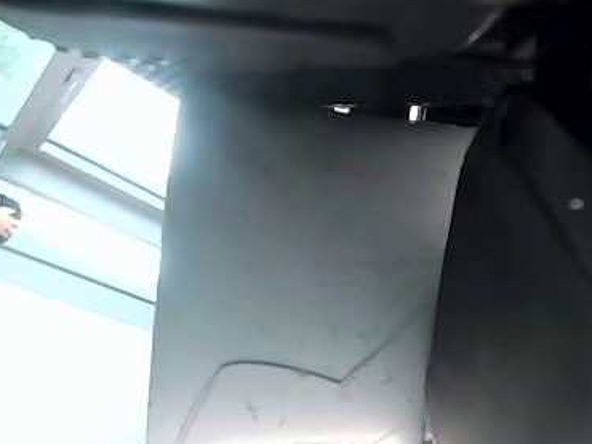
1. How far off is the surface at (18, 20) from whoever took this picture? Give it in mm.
59
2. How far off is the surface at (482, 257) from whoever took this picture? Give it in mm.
62
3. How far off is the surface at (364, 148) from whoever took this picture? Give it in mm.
82
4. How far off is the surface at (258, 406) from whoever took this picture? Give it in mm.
87
